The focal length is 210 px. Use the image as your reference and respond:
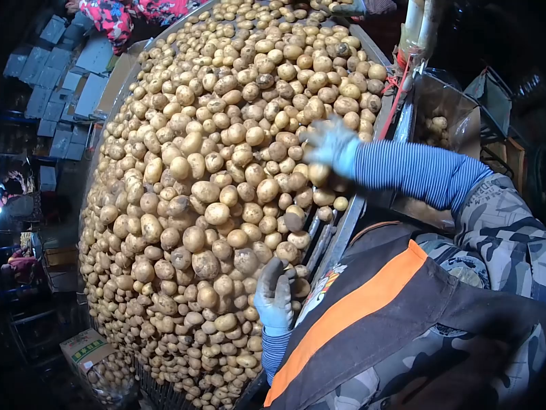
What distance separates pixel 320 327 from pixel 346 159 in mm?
268

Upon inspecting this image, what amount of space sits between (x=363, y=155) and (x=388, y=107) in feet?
0.608

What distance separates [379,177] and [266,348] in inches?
14.19

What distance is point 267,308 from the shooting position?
315 mm

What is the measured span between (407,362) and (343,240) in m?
0.337

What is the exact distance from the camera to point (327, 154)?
35.4 cm

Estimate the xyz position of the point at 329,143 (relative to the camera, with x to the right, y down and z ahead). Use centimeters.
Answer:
(10.2, -11.0, 35.6)

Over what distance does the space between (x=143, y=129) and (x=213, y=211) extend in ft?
0.966

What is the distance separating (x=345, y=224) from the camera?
1.373 ft

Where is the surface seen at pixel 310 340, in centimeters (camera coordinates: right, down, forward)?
(4.1, 14.0, 18.3)

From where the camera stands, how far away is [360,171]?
1.115ft

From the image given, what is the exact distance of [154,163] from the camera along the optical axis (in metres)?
0.413

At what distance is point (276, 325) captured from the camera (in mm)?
302

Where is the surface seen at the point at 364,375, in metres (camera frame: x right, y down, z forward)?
(0.070, 0.125, 0.105)

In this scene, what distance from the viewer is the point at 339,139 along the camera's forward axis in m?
0.344

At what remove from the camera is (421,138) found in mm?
532

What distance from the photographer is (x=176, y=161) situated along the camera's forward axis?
38.6cm

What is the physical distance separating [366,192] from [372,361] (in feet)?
1.162
